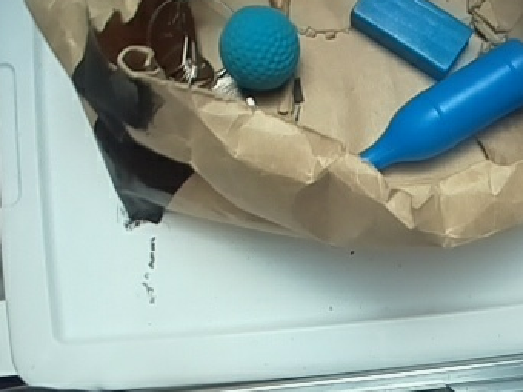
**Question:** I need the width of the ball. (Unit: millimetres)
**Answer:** 41

